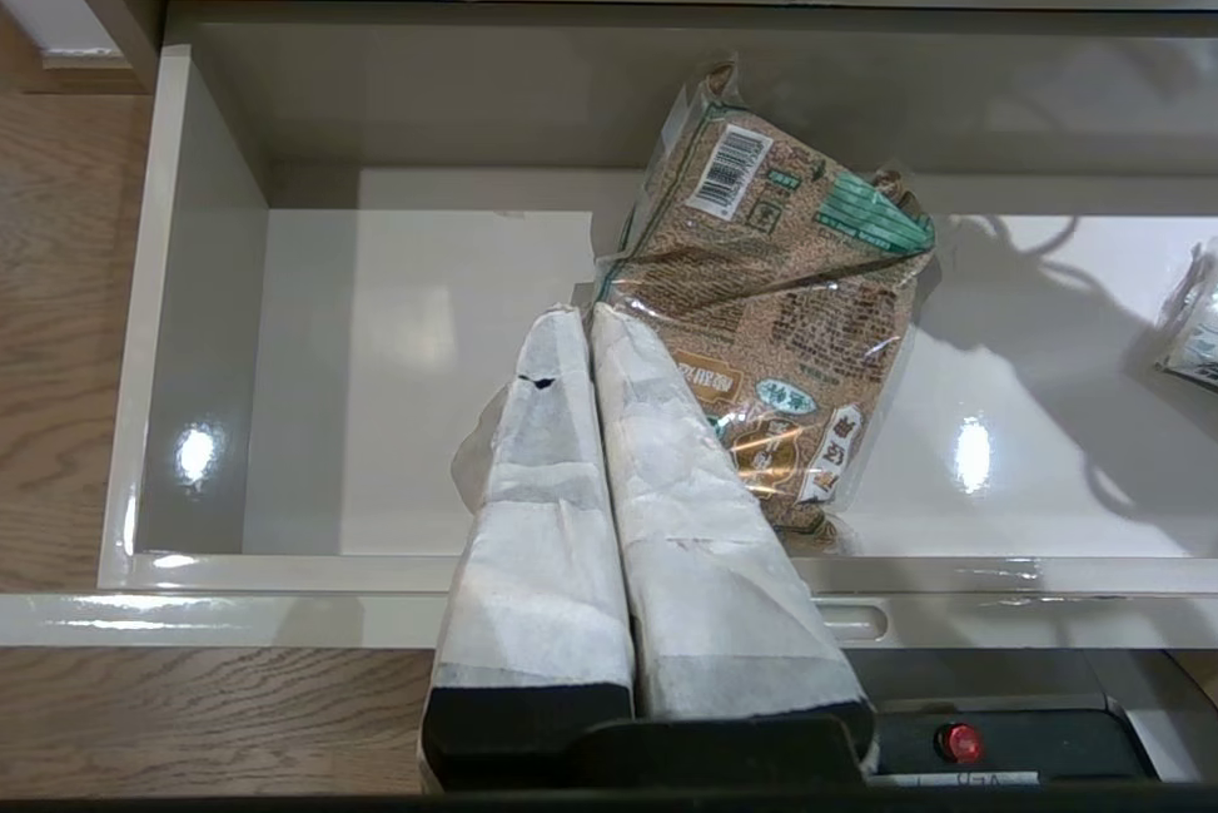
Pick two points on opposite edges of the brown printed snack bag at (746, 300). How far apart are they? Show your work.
Real size ≈ 18.1 cm
Opposite edges: (613, 258), (896, 349)
Apparent size = √((896 − 613)² + (349 − 258)²) = 297 px
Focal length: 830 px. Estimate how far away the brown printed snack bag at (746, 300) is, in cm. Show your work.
Distance = focal length × real size / apparent size = 830 × 18.1 / 297 = 50.6 cm
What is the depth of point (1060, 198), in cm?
57.9
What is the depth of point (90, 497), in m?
0.926
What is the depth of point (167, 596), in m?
0.354
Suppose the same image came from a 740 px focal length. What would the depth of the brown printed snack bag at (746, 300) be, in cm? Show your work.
Distance = focal length × real size / apparent size = 740 × 18.1 / 297 = 45.1 cm
